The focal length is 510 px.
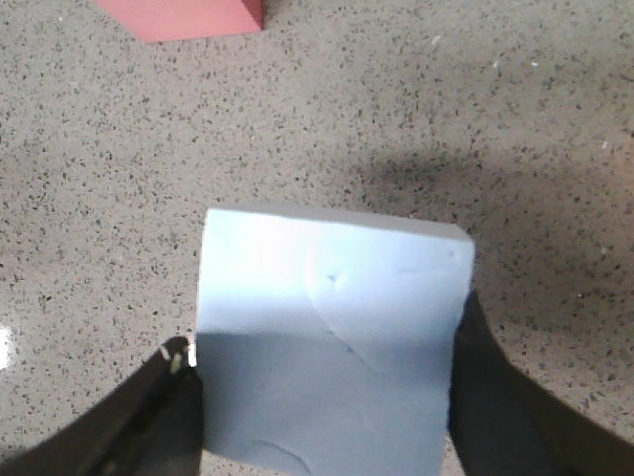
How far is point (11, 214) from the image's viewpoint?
270 mm

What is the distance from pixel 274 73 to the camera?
0.246m

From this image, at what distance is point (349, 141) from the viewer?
238 mm

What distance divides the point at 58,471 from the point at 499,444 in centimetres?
6.7

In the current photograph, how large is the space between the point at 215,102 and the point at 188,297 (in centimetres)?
9.6

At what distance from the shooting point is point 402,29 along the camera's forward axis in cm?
23.6

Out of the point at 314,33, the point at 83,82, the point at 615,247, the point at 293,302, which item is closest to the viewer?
the point at 293,302

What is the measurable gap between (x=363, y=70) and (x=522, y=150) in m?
0.079

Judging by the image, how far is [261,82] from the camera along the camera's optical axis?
0.247 metres

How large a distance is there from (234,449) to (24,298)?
19.7 cm

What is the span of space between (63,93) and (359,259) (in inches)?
8.77

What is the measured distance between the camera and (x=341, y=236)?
0.371ft

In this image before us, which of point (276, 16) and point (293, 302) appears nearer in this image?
point (293, 302)

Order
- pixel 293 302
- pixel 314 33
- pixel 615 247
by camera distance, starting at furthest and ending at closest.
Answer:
pixel 314 33 > pixel 615 247 > pixel 293 302

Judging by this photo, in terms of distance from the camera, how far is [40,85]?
26.9 cm

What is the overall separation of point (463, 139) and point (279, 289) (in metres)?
0.145

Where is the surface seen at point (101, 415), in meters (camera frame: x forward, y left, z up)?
(0.082, 0.034, -0.028)

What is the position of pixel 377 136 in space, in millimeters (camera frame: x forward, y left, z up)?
(236, -28, 46)

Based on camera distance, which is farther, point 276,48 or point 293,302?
point 276,48

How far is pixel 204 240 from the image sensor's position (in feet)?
0.385

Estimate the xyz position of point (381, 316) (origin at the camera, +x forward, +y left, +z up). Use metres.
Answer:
(0.113, -0.014, -0.017)

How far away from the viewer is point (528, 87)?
0.737 feet

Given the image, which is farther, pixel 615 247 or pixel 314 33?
pixel 314 33
